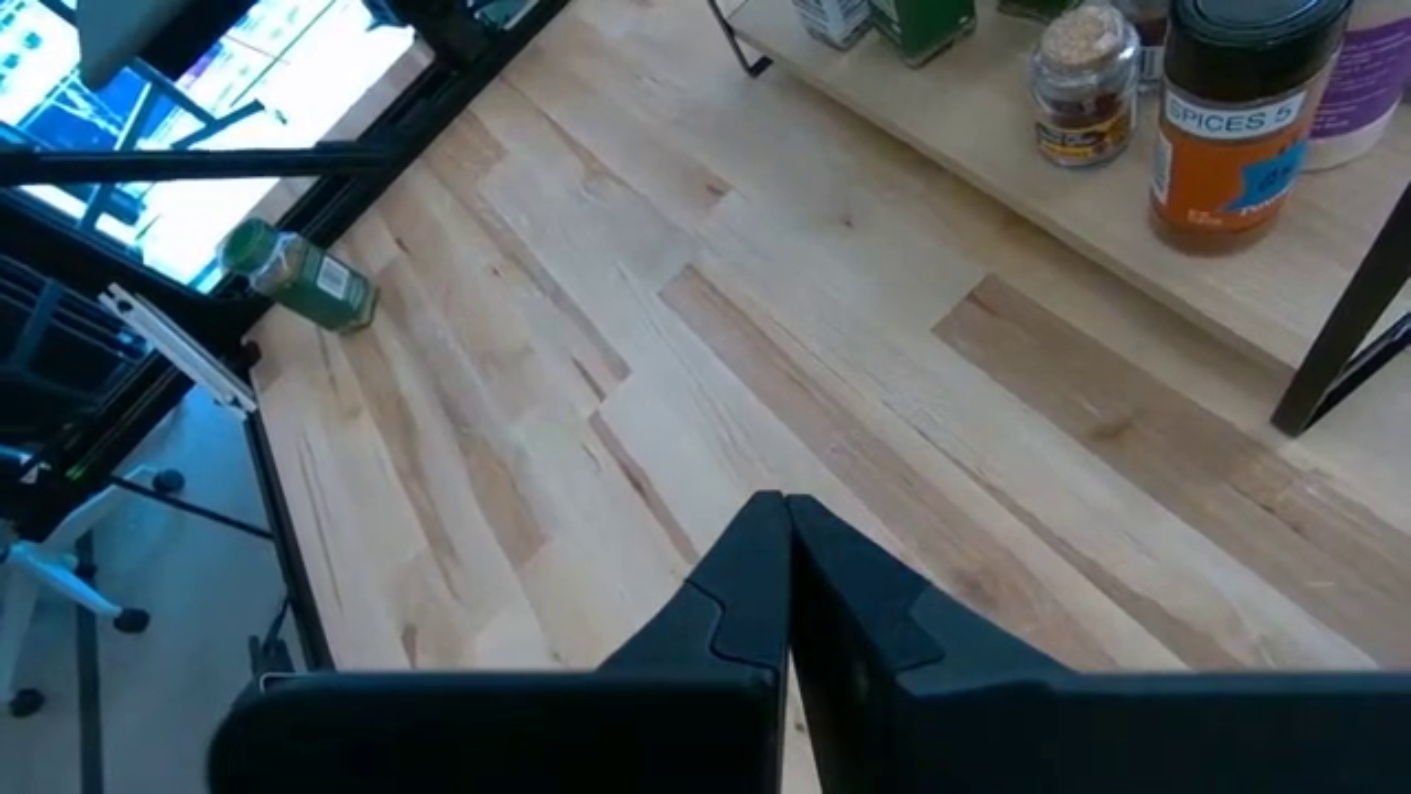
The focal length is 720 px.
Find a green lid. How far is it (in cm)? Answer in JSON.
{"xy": [248, 245], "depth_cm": 52.4}
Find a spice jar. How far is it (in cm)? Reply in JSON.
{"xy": [1085, 56], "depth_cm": 27.6}
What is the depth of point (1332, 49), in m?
0.201
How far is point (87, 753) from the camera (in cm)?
172.3
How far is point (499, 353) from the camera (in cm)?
51.3
